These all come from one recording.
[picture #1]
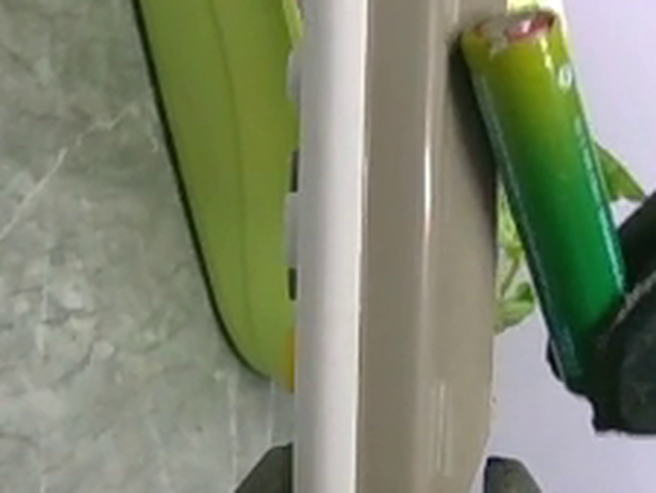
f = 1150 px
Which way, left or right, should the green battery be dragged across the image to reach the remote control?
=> left
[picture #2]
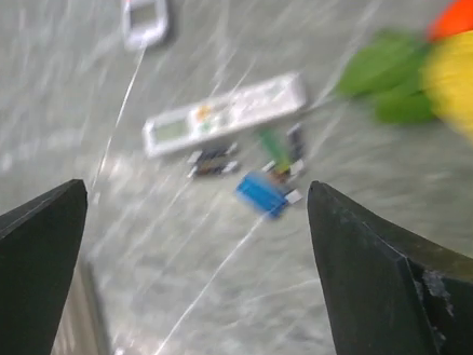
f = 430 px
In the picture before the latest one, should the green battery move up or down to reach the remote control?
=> down
